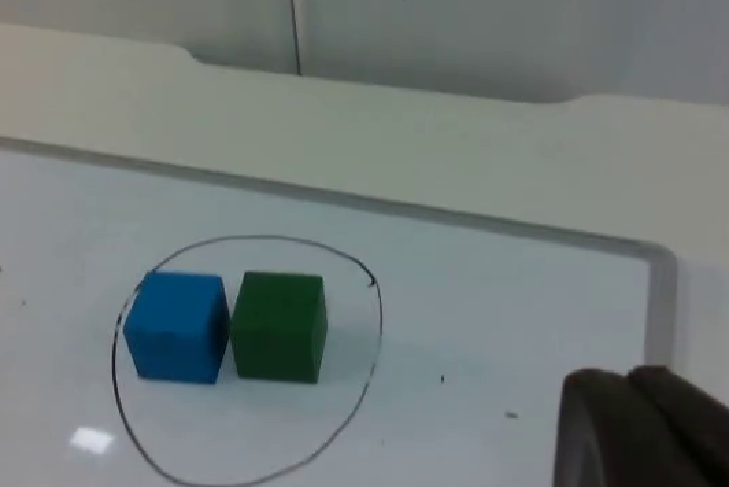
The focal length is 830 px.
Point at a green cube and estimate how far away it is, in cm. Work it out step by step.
Pixel: (278, 321)
Edges: (275, 379), (282, 273)
Size in pixels = √((282 − 275)² + (379 − 273)²) = 106 px
True size ≈ 6.5 cm
Depth = focal length × true size / size in pixels = 830 × 6.5 / 106 = 50.9 cm
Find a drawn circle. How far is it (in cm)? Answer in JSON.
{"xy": [363, 269], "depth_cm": 59.3}
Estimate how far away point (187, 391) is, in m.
0.52
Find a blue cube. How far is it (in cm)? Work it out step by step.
Pixel: (177, 317)
Edges: (172, 380), (180, 273)
Size in pixels = √((180 − 172)² + (380 − 273)²) = 107 px
True size ≈ 6.6 cm
Depth = focal length × true size / size in pixels = 830 × 6.6 / 107 = 51.2 cm
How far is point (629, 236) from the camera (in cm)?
60.5
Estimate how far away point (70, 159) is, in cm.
72.4
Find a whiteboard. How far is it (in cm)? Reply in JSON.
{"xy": [7, 269], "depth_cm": 61.9}
